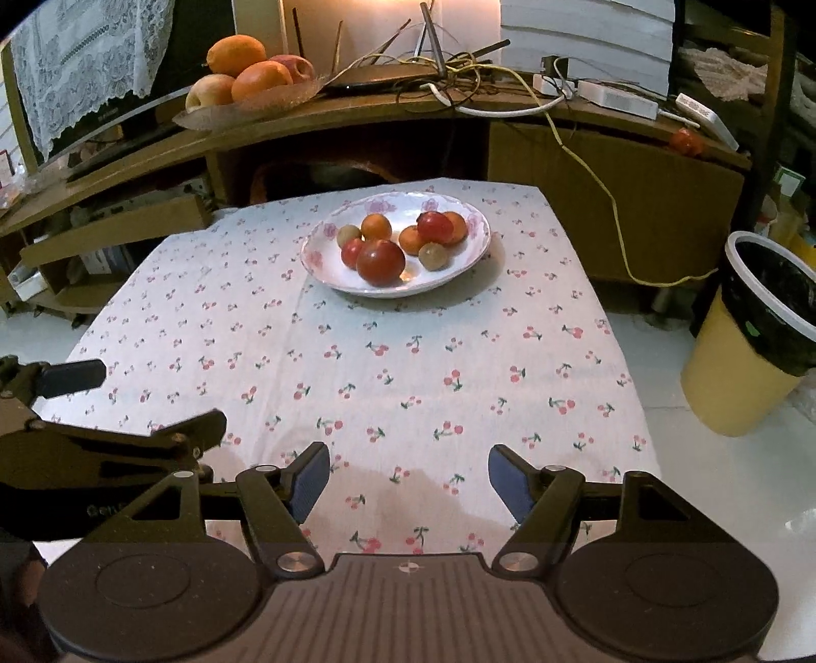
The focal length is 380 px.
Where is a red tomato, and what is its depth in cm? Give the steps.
Pixel: (434, 226)
Opposite edges: (416, 223), (454, 230)
Size in pixels = √((454 − 416)² + (230 − 223)²) = 39 px
Physical size ≈ 3.4 cm
Depth = focal length × physical size ÷ size in pixels = 380 × 3.4 ÷ 39 = 33.1 cm
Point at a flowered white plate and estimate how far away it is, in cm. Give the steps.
Pixel: (321, 261)
Opposite edges: (300, 259), (489, 230)
Size in pixels = √((489 − 300)² + (259 − 230)²) = 191 px
Physical size ≈ 17.8 cm
Depth = focal length × physical size ÷ size in pixels = 380 × 17.8 ÷ 191 = 35.4 cm
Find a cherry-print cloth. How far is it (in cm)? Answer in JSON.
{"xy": [511, 355], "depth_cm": 27.2}
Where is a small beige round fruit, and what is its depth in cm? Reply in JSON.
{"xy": [210, 91], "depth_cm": 36.0}
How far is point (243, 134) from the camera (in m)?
0.402
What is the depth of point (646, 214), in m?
0.453
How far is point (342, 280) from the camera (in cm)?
34.0
